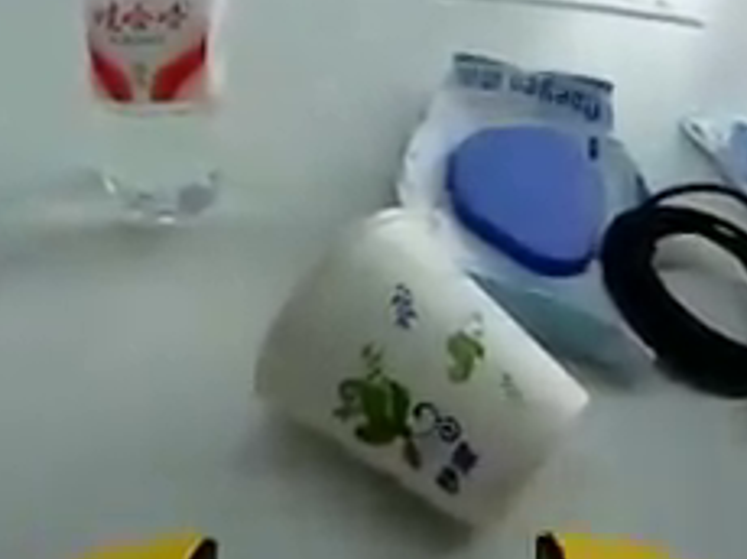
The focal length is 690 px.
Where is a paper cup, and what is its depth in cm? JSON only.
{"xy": [391, 352], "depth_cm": 17.9}
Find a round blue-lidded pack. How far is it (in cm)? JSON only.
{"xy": [521, 183], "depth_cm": 31.6}
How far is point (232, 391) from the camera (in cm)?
22.6
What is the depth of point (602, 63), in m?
0.48
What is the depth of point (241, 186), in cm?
31.1
